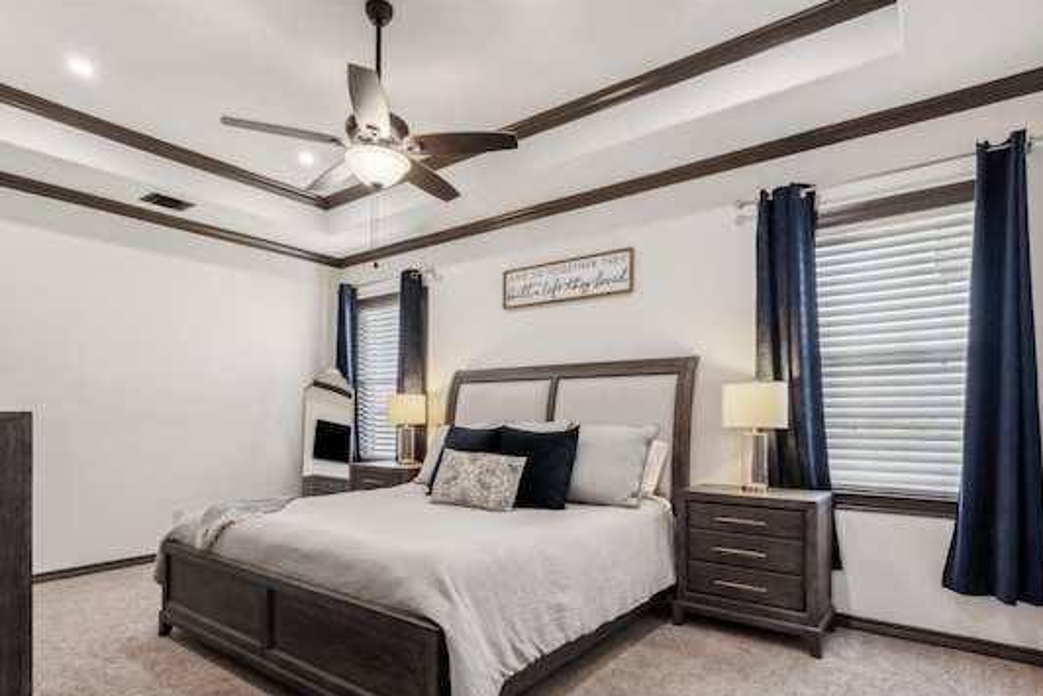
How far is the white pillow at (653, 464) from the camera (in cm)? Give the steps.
Endpoints: (662, 439), (647, 497)
Physical size ≈ 35.6 cm
Size in pixels = sqrt((662 - 647)^2 + (497 - 439)^2) = 60 px
Focal length ≈ 600 px
Depth = focal length * physical size / size in pixels = 600 * 35.6 / 60 = 356.0 cm
